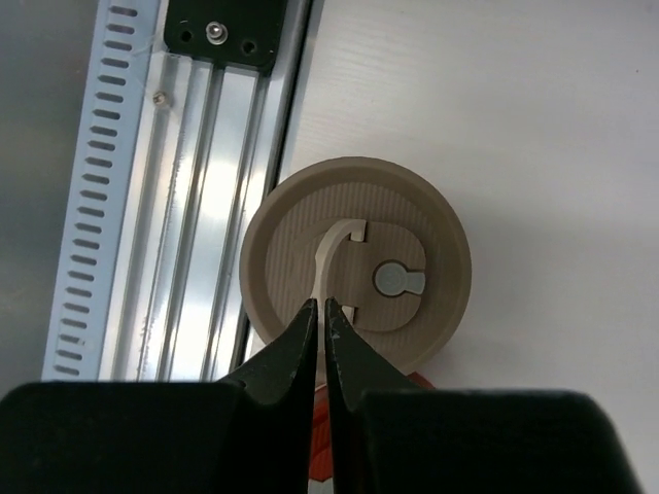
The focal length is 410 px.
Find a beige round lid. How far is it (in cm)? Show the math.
Location: (413, 195)
Opposite edges: (246, 234), (471, 283)
Span in pixels = sqrt((471 - 246)^2 + (283 - 234)^2) = 230 px
Physical span: about 11.2 cm
Distance from the camera = focal length * physical span / span in pixels = 410 * 11.2 / 230 = 20.0 cm
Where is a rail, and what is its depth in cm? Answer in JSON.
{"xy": [185, 185], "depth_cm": 26.0}
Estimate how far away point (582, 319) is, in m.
0.254
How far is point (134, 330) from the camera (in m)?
0.267
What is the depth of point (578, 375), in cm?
25.7
